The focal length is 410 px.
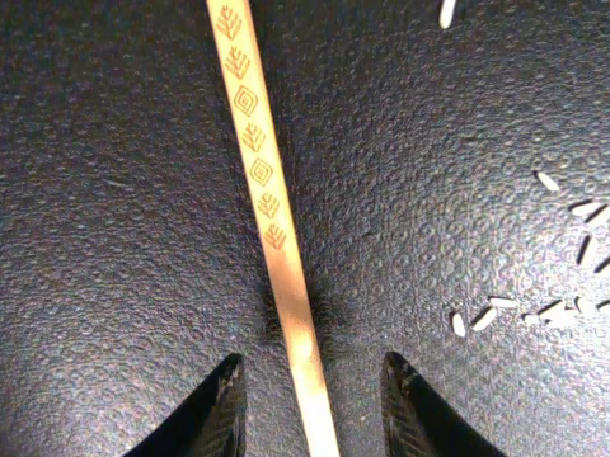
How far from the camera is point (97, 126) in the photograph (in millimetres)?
88

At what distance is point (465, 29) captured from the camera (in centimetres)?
8.3

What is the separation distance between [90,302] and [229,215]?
0.041 meters

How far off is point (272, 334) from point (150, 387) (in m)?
0.036

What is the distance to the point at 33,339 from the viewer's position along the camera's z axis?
0.338 ft

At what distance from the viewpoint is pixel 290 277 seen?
0.316ft

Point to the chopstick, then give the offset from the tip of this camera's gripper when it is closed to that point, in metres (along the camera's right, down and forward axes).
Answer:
(259,178), offset (-0.012, -0.045, -0.006)

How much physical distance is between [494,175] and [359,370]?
2.32 inches

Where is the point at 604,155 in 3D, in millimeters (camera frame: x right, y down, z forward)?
(68, -17, 91)

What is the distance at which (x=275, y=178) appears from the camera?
89 millimetres

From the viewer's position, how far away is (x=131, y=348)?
0.104 metres

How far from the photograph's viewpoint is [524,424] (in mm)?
113

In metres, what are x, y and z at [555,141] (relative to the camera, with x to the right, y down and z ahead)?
(0.056, -0.019, 0.090)

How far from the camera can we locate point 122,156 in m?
0.090

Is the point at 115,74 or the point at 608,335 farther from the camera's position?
the point at 608,335

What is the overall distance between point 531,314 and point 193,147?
0.092 meters
